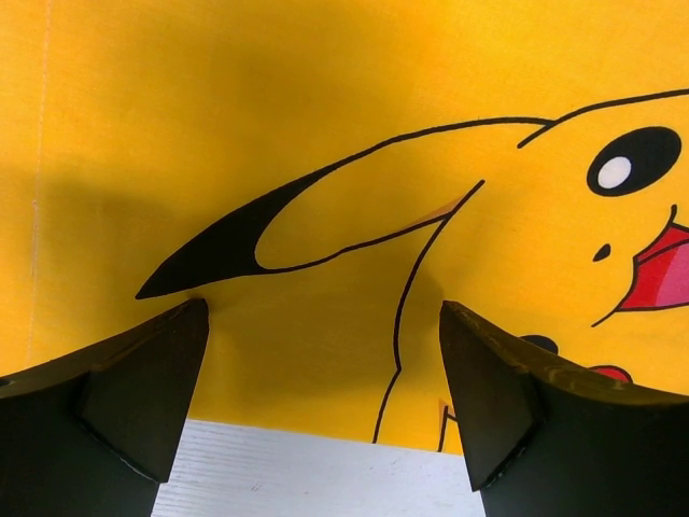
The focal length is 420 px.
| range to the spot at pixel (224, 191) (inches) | 5.0 |
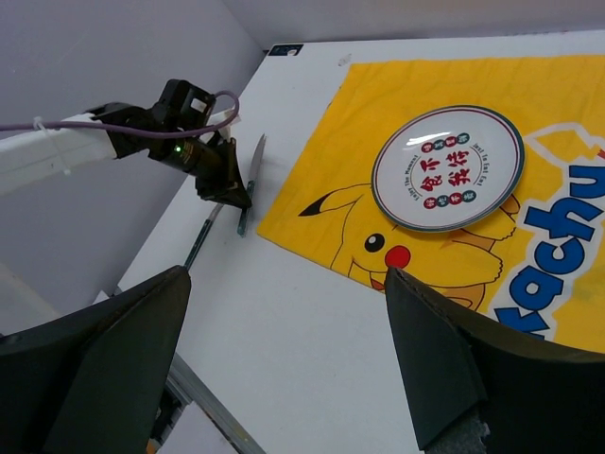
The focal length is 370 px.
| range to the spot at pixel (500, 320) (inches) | 15.9 |
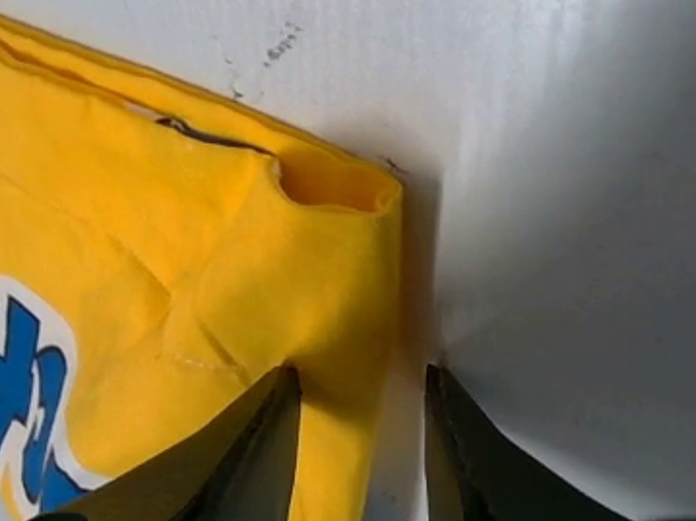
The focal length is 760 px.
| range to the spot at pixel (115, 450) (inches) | 6.8 |
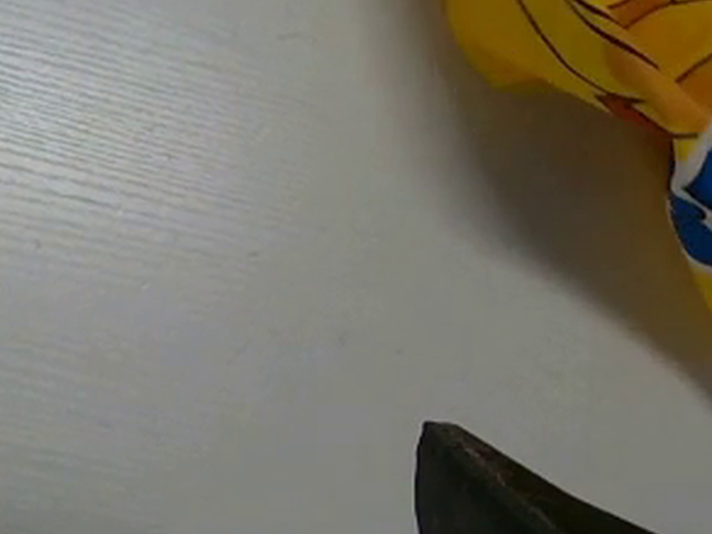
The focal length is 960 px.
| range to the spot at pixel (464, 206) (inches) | 15.9 |
